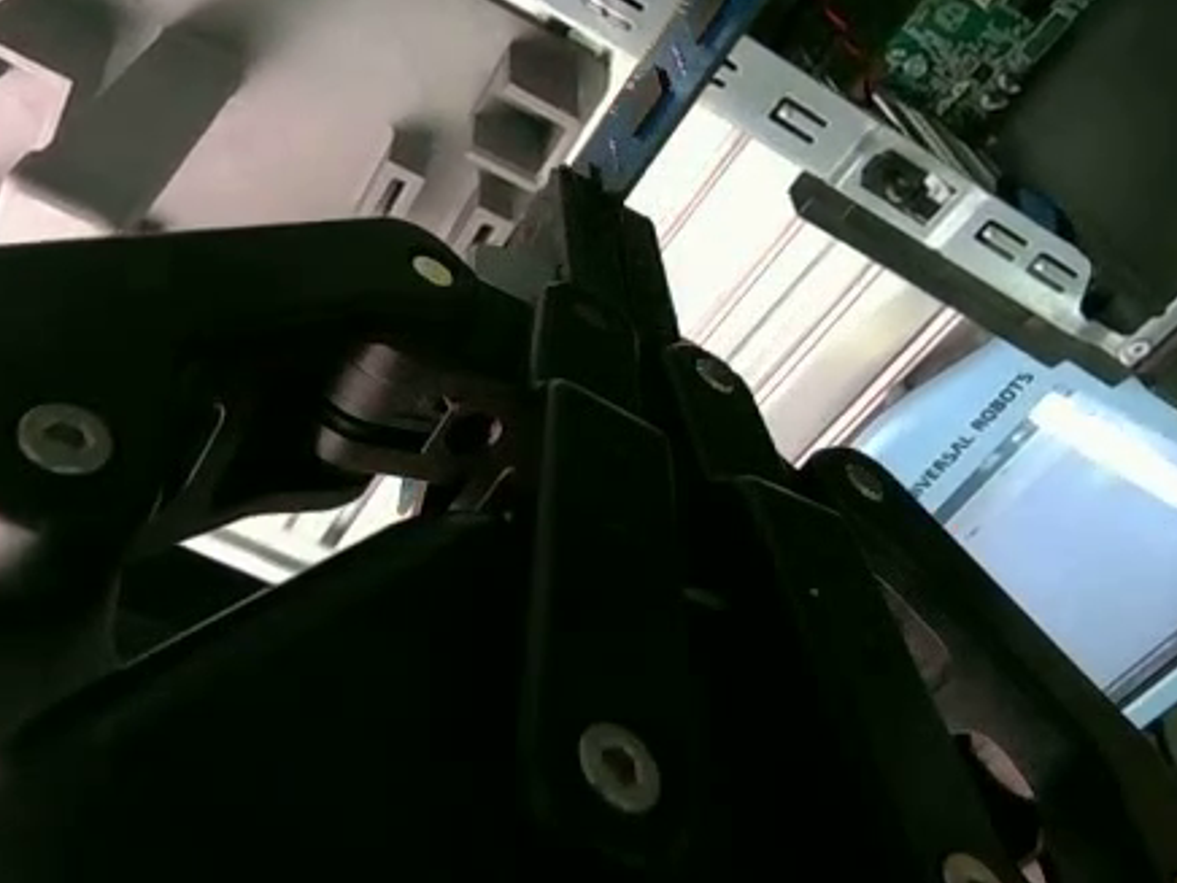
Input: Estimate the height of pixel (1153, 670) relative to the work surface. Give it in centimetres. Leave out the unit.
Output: 0.0
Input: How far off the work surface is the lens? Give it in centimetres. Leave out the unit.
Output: 36.3
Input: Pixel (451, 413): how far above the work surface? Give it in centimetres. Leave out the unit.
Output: 27.7
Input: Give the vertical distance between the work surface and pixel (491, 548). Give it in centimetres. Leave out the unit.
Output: 30.2
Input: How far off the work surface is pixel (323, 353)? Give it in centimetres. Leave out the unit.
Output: 28.0
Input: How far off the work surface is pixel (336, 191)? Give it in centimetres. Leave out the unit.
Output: 0.0
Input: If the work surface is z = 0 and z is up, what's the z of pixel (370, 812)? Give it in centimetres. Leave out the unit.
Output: 32.7
